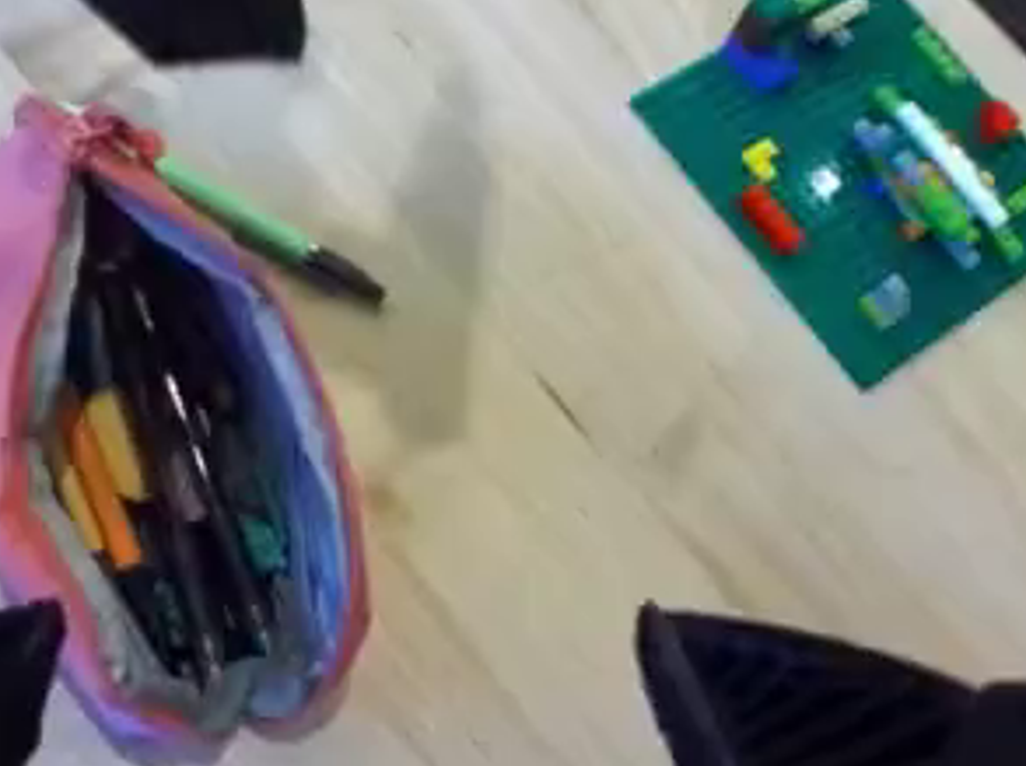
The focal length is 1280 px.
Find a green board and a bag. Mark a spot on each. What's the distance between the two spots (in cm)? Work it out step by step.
Green board: at (698, 110), depth ≈ 55.7 cm
Bag: at (68, 166), depth ≈ 38.8 cm
Gap in the image plane ≈ 24.9 cm
Depth gap = 55.7 - 38.8 = 16.9 cm
Distance = √(gap in the image plane² + depth gap²) = √(24.9² + 16.9²) = 30.1 cm
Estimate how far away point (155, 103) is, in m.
0.51
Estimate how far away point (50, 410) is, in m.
0.38
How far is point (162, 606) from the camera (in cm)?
40.8
